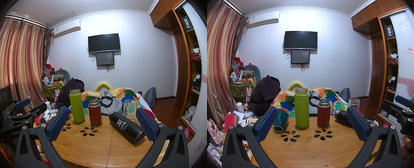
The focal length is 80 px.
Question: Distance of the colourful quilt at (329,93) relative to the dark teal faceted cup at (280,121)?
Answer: 32.9 inches

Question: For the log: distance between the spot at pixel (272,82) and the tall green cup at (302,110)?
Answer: 31.6 inches

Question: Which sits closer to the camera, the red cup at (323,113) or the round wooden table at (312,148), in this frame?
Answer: the round wooden table

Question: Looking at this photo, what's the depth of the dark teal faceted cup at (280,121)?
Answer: 12.2 inches

